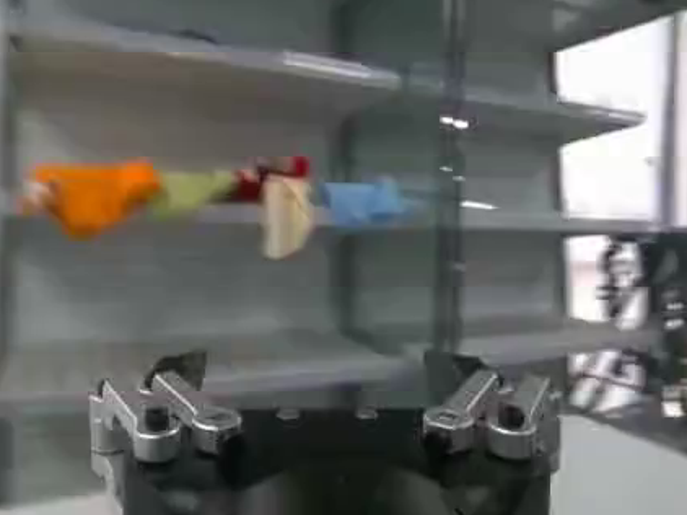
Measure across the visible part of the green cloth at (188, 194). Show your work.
Physical size ≈ 13.3 cm
Edge pixels: (158, 195), (226, 193)
Size in pixels = √((226 - 158)² + (195 - 193)²) = 68 px
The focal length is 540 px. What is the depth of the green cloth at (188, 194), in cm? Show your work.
Distance = focal length · physical size / size in pixels = 540 · 13.3 / 68 = 105.6 cm
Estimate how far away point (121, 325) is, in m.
1.39
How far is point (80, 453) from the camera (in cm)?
132.7
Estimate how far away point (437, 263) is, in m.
1.22
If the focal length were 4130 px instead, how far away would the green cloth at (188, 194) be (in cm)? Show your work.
Distance = focal length · physical size / size in pixels = 4130 · 13.3 / 68 = 807.8 cm
